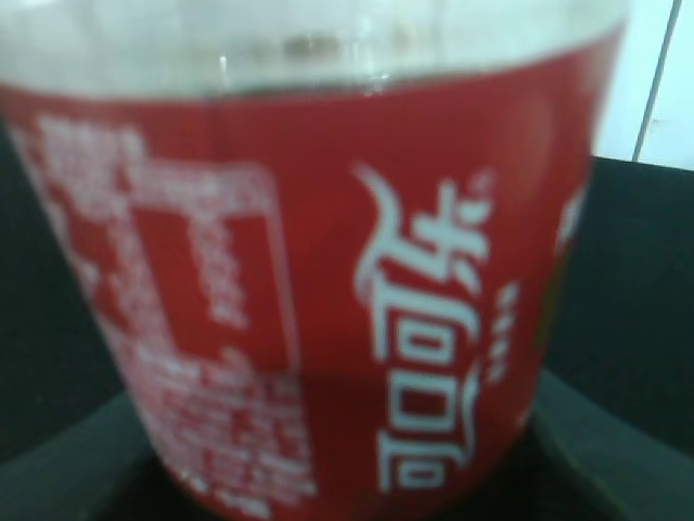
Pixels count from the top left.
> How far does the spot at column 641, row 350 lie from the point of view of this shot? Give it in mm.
184 millimeters.
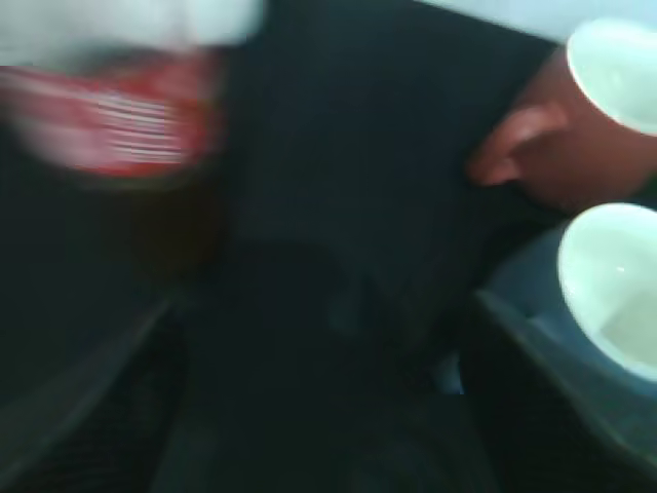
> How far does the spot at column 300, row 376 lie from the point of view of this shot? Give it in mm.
254 millimeters.
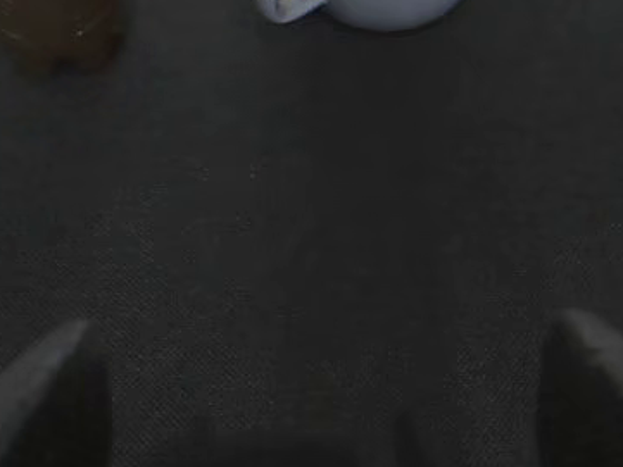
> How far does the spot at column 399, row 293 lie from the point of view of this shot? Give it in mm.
313 millimeters.
